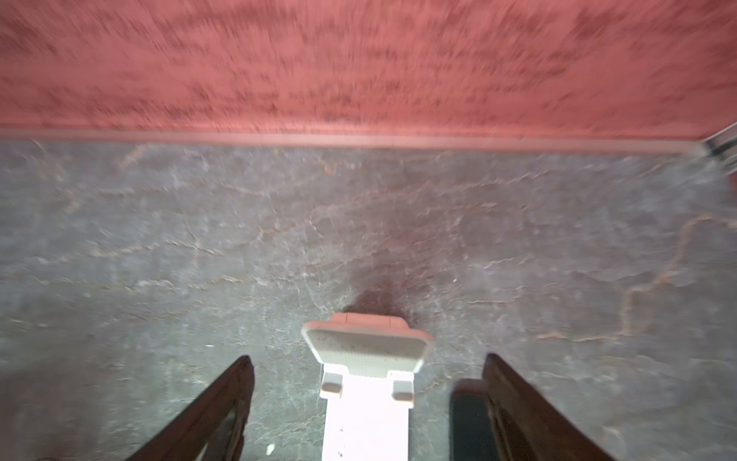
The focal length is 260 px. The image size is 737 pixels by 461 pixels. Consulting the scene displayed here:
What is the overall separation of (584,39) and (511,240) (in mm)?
171

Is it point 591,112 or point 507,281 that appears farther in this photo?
point 591,112

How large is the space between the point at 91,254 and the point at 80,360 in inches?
3.95

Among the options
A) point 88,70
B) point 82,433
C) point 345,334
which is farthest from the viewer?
point 88,70

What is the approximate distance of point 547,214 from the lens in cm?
27.1

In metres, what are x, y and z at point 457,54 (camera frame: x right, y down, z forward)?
(0.085, -0.143, 0.235)

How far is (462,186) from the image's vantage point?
287 millimetres

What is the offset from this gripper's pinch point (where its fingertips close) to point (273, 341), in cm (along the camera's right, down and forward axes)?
(-8.3, 5.1, 14.5)

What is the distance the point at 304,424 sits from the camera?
0.709ft

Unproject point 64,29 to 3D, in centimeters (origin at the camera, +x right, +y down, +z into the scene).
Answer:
(-27.5, -16.7, 23.7)

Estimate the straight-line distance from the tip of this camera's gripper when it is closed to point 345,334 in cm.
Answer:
3.3

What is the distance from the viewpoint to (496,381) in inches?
3.30

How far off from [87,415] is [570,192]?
50.1 centimetres

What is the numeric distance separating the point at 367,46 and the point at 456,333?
25.5cm

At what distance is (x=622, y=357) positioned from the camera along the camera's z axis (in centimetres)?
22.1

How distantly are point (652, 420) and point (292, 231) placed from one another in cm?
34.1

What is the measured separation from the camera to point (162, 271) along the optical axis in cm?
26.8

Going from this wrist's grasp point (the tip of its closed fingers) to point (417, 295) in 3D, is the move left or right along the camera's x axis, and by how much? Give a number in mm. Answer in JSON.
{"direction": "right", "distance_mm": 52}

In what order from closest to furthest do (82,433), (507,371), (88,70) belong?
(507,371), (82,433), (88,70)

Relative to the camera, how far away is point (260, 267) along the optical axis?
0.869 ft

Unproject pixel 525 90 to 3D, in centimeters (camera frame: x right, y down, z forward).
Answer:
(16.5, -12.7, 26.6)

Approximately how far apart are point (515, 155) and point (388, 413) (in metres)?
0.280

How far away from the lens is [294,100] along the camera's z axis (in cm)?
29.8

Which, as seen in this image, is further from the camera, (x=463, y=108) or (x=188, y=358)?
(x=463, y=108)

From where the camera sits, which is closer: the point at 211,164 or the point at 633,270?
the point at 633,270

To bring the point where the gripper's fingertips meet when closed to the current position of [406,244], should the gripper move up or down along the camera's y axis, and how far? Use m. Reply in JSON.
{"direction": "up", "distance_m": 0.030}

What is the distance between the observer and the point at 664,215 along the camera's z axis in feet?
0.868
